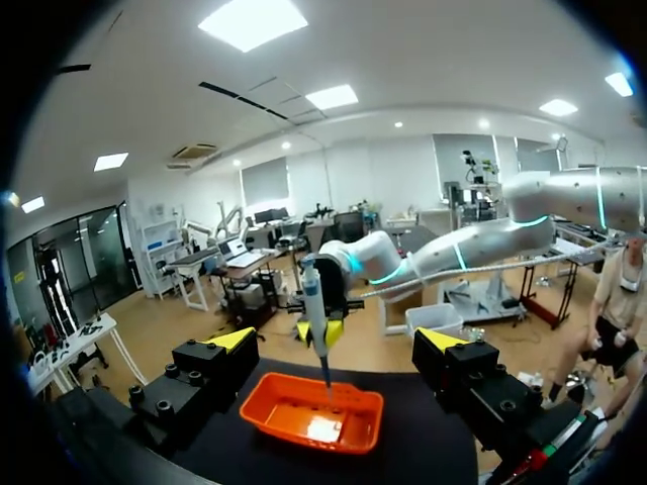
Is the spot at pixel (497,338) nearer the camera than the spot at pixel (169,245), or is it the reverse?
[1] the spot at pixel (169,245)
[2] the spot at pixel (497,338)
2
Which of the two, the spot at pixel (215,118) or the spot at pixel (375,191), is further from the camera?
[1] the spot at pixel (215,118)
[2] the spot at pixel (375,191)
2
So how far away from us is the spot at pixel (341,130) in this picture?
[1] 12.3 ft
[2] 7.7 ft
1
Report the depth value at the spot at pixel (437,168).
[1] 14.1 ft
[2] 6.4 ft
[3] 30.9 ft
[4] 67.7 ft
1
